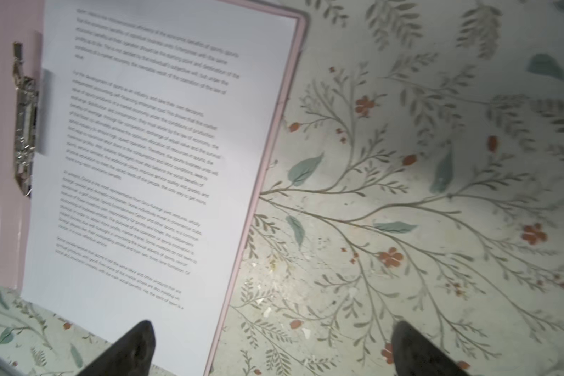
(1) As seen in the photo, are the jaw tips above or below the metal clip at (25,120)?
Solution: The jaw tips appear below the metal clip at (25,120) in the photo.
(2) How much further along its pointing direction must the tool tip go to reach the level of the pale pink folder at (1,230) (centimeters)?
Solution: 15.4 centimeters in the pointing direction.
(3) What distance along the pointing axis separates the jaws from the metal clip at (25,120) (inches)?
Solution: The metal clip at (25,120): 6.8 inches.
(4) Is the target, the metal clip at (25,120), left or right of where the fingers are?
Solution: Going by the photo, left.
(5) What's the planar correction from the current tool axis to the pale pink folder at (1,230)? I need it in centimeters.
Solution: It's 28.9 centimeters left and 5.5 centimeters down.
